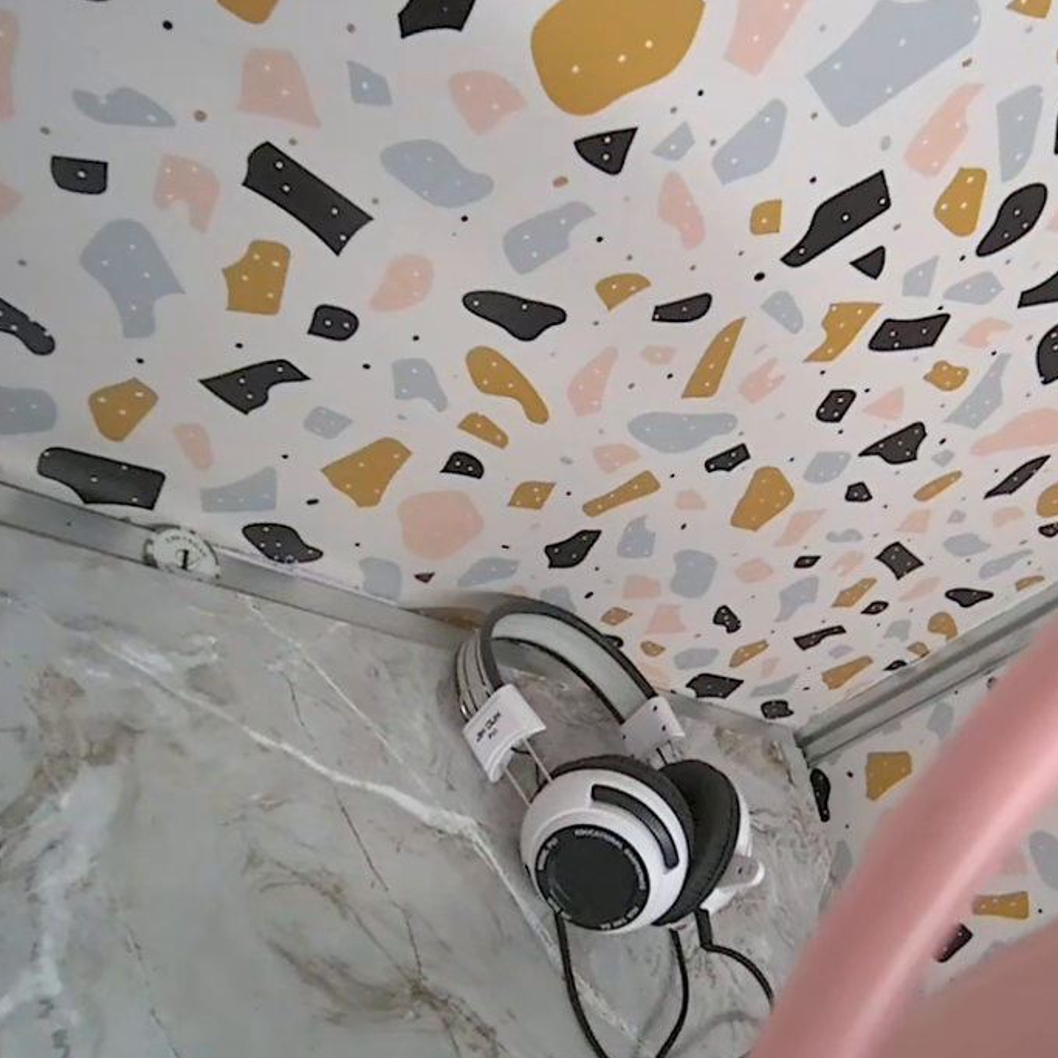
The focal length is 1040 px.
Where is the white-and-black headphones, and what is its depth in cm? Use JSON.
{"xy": [638, 846], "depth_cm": 57.7}
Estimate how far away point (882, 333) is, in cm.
58.1
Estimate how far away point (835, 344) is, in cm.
57.7
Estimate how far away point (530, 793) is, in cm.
66.5
